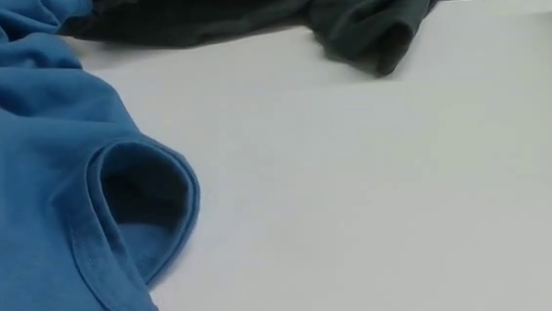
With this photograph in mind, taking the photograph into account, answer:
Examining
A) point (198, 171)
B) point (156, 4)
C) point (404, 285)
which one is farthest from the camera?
point (156, 4)

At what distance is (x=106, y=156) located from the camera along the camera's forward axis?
14.56 inches

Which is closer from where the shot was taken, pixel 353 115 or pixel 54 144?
pixel 54 144

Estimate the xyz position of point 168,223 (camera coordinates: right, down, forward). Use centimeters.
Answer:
(-4.5, 2.9, 38.3)

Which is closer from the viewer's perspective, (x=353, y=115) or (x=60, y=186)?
(x=60, y=186)

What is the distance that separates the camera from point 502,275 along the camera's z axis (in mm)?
344

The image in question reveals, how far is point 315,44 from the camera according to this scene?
516mm

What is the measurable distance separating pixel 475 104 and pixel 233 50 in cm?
15.3

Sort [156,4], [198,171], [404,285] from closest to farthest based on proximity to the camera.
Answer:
[404,285] → [198,171] → [156,4]

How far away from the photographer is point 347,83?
47.4cm

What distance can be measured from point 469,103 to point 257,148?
0.111 metres

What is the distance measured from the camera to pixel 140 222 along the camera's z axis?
1.268 ft

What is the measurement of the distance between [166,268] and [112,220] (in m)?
0.030

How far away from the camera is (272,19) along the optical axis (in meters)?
0.534

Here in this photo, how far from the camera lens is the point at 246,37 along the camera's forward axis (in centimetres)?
53.3

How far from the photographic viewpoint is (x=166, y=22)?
53.3 centimetres

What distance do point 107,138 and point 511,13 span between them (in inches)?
10.48

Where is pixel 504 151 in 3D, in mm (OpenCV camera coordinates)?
(107, -2, 408)

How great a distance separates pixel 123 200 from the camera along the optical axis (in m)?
0.390

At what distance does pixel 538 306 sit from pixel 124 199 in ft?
0.586

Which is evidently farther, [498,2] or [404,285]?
[498,2]

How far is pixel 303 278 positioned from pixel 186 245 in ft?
0.186

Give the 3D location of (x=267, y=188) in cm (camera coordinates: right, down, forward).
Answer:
(-0.4, 1.5, 41.0)
